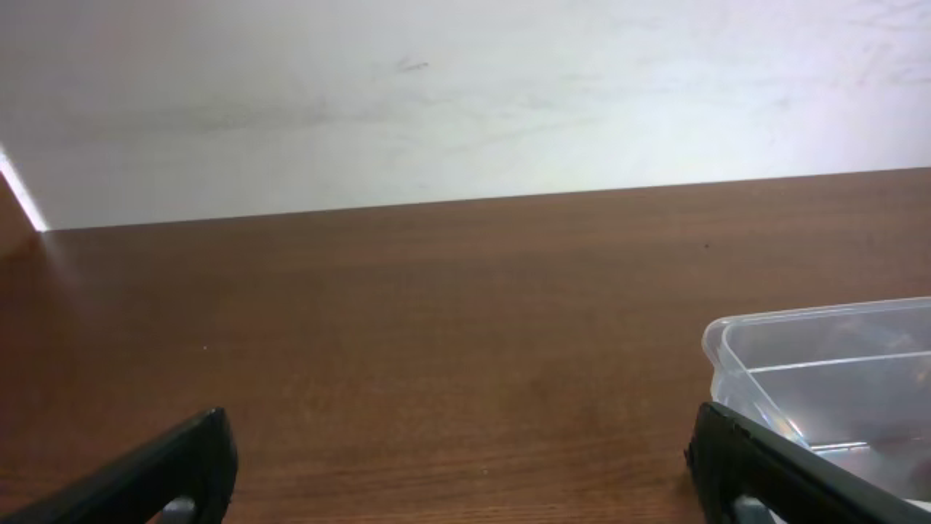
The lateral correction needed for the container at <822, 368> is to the right.
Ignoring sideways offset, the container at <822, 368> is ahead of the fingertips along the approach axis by 12.6 centimetres.
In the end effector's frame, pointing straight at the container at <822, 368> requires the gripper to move down.
